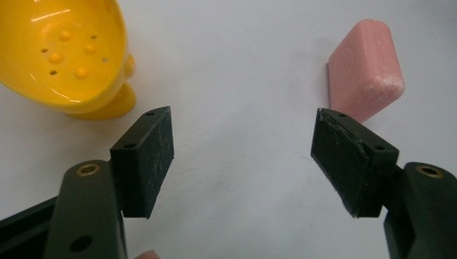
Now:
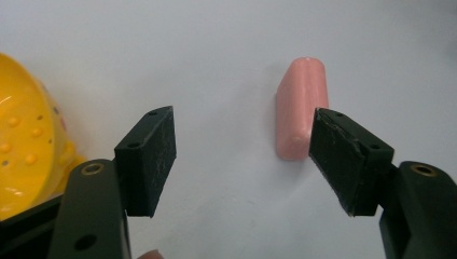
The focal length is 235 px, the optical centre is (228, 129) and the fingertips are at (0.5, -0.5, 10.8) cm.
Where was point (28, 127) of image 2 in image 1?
[81, 44]
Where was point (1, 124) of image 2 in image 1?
[53, 35]
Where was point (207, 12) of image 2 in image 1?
out of view
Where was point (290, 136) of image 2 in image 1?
[360, 86]
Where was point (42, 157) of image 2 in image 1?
[94, 73]
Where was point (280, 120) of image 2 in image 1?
[337, 81]
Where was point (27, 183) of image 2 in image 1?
[76, 96]
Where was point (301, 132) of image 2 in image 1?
[375, 79]
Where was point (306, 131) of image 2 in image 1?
[381, 79]
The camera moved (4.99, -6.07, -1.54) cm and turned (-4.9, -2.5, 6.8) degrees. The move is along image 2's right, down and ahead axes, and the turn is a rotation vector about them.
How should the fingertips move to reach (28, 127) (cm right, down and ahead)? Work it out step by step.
Same point in image 1: (81, 44)
Lens distortion: small
With the camera's turn undone = (81, 44) rotated by (4.9, 2.5, -6.8) degrees = (80, 41)
Shift in y = 41 - 127 = -86 px
Pixels from centre = 41 - 129 = -88 px
Depth = (focal length * move down - pixels from centre * move ahead) / shift = (235 * (-6.07) - (-88) * (-1.54)) / (-86) = (-1426.45 - 135.52) / (-86) = -1561.97 / (-86) = 18.2 cm
Right of the camera ~ -15.7 cm
Down from the camera ~ -0.1 cm
From the fingertips = (right, down, depth) - fingertips = (-15.7, -0.1, 18.2) - (0.5, -0.5, 10.8) = (-16.2, 0.4, 7.4) cm
Between the fingers? no
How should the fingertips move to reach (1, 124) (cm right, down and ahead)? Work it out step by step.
Same point in image 1: (53, 35)
Lens distortion: small
With the camera's turn undone = (53, 35) rotated by (4.9, 2.5, -6.8) degrees = (52, 36)
Shift in y = 36 - 124 = -88 px
Pixels from centre = 36 - 129 = -93 px
Depth = (focal length * move down - pixels from centre * move ahead) / shift = (235 * (-6.07) - (-93) * (-1.54)) / (-88) = (-1426.45 - 143.22) / (-88) = -1569.67 / (-88) = 17.8 cm
Right of the camera ~ -17.4 cm
Down from the camera ~ -0.4 cm
From the fingertips = (right, down, depth) - fingertips = (-17.4, -0.4, 17.8) - (0.5, -0.5, 10.8) = (-17.9, 0.1, 7.0) cm
Between the fingers? no
